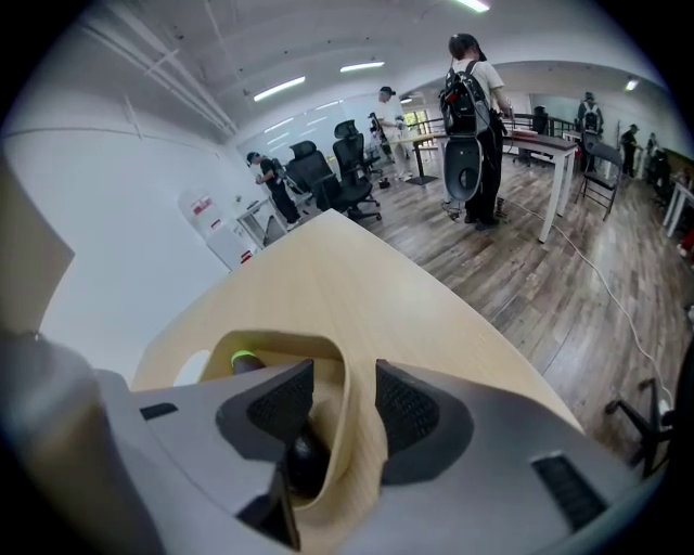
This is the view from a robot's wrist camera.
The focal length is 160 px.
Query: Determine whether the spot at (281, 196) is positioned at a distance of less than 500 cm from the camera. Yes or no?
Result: yes
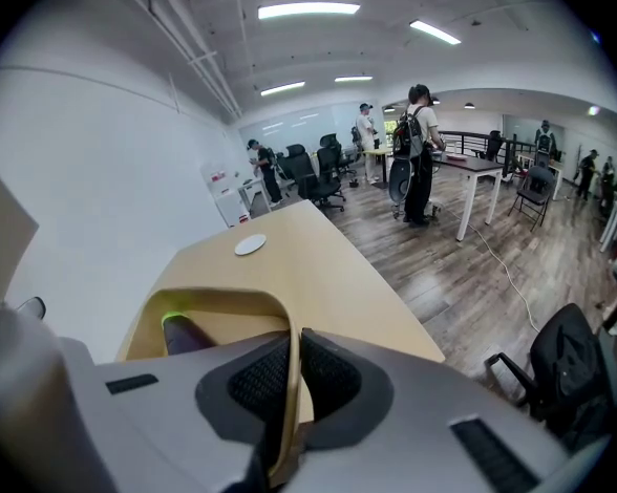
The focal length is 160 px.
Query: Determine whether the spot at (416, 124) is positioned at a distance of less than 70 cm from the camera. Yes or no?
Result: no
